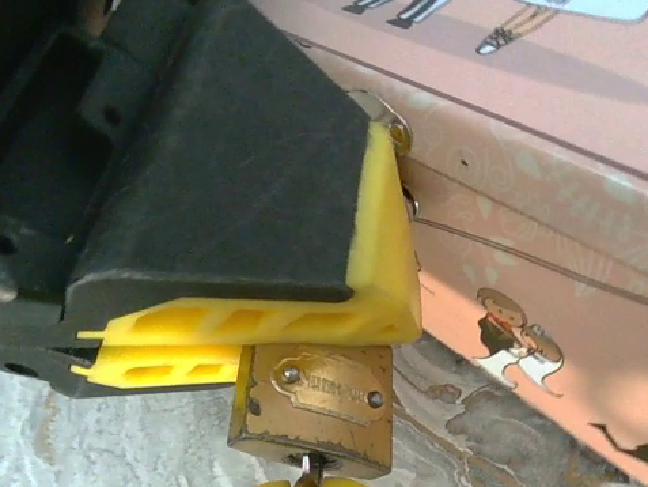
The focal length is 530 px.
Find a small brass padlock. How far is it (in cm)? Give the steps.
Position in the image: (307, 397)
Edges: (233, 408), (391, 413)
Size in pixels = sqrt((391 - 233)**2 + (413 - 408)**2) = 158 px
Physical size ~ 2.9 cm
Distance from the camera = focal length * physical size / size in pixels = 530 * 2.9 / 158 = 9.7 cm
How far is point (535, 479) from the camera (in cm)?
14.3
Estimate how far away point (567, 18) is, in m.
0.105
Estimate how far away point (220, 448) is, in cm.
16.6
